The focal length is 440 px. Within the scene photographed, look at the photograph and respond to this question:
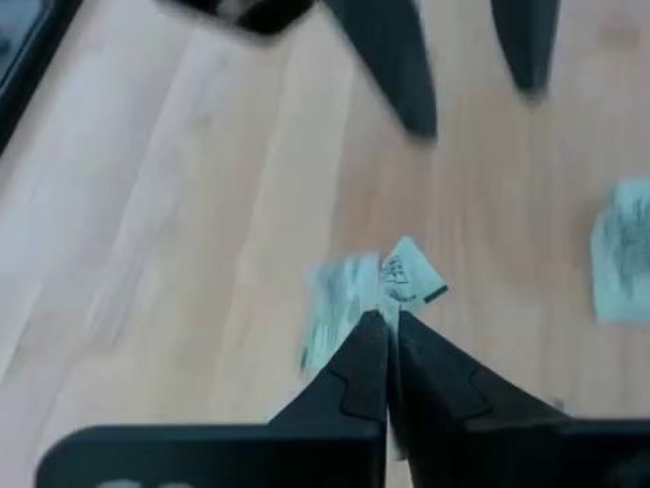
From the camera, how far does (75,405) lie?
0.746ft

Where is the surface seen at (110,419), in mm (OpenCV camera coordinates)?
(-105, 86, 216)

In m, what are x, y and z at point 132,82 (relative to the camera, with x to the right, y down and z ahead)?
(-0.147, -0.123, 0.340)

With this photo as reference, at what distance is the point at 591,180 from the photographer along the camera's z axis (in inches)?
7.01

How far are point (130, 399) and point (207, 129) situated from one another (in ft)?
0.54

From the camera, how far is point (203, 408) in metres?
0.20

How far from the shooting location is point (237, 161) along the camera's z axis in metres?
0.26

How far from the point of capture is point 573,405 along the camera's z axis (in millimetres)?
147

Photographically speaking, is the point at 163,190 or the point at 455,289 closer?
the point at 455,289

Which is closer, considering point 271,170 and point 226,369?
point 226,369

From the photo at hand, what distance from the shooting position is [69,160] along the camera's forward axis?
1.066 feet

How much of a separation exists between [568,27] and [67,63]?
1.291ft

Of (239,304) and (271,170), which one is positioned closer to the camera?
(239,304)

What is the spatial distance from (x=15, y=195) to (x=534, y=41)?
36.2 centimetres

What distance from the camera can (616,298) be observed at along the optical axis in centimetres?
15.4

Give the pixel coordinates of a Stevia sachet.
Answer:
[409,275]

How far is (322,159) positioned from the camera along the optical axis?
237mm

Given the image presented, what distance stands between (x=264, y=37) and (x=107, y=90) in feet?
0.70
